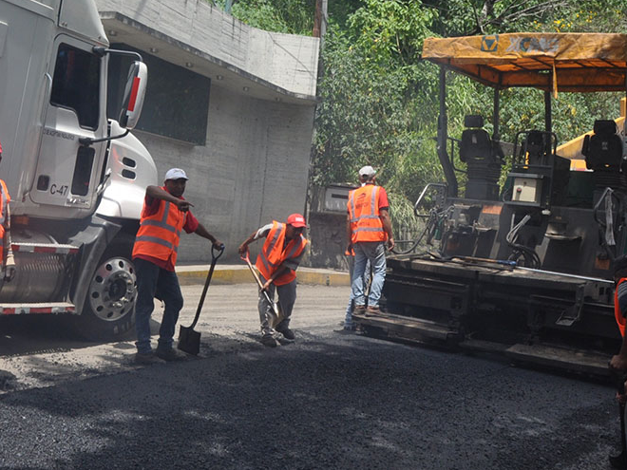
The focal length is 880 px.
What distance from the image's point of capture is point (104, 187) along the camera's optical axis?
728cm

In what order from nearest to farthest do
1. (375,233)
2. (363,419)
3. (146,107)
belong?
(363,419), (375,233), (146,107)

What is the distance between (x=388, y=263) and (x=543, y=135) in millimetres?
2014

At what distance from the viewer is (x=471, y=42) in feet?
29.2

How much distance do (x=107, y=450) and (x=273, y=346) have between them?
3540 mm

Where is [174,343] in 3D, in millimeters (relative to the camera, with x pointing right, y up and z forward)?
(-1226, -953, 7742)

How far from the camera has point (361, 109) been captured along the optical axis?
16786mm

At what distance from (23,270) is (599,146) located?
5398 millimetres

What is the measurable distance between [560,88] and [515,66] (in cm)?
56

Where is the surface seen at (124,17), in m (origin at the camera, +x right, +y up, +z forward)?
(-2.35, 2.72, 10.74)

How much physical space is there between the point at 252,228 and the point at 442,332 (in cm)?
800

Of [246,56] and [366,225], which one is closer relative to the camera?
[366,225]

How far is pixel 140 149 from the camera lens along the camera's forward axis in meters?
8.02

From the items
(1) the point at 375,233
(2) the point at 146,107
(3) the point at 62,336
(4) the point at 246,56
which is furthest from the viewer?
(4) the point at 246,56

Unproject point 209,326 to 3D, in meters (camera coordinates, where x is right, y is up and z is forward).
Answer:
(-1.05, -0.92, 8.90)

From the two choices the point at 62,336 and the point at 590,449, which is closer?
the point at 590,449

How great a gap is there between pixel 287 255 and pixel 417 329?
57.3 inches

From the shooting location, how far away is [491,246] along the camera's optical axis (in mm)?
9266

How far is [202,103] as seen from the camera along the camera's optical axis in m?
14.4

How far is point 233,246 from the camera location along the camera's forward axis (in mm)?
15653

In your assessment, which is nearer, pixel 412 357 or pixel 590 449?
pixel 590 449

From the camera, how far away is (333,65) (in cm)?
1690

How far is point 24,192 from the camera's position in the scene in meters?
6.41
